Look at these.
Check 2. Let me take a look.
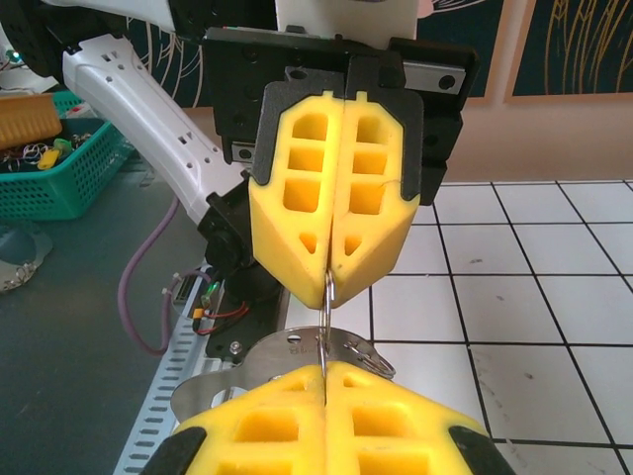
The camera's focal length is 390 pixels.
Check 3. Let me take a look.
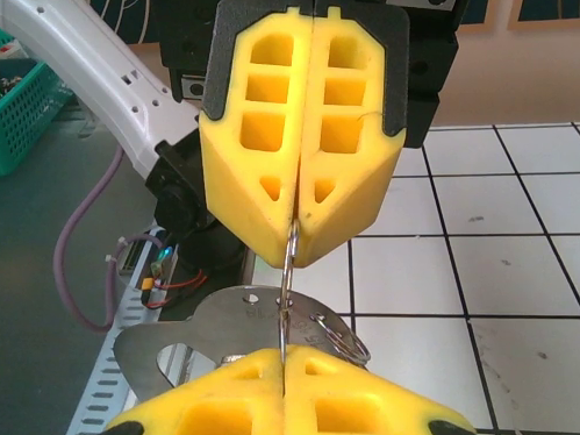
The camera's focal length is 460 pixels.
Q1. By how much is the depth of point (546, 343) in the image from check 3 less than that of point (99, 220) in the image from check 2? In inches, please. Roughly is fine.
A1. 9

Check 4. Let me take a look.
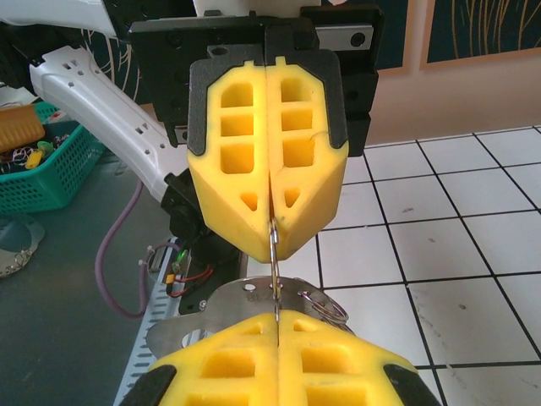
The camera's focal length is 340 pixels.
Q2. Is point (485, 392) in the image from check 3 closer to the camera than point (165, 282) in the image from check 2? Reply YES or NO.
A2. YES

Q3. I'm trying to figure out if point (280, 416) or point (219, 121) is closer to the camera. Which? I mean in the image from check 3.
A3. point (280, 416)

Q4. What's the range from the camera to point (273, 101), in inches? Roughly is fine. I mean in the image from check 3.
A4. 5

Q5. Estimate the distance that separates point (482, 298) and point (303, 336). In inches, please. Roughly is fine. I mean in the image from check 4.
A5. 15

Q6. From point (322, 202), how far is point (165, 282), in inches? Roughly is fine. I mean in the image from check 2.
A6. 18

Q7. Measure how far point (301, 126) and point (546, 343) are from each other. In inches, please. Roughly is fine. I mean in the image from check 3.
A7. 15

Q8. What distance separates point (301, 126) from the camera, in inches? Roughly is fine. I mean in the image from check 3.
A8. 4

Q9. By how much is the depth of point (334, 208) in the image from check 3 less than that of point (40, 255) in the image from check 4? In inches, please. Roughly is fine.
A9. 17

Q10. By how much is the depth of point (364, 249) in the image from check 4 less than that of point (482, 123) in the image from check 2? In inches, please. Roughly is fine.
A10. 8

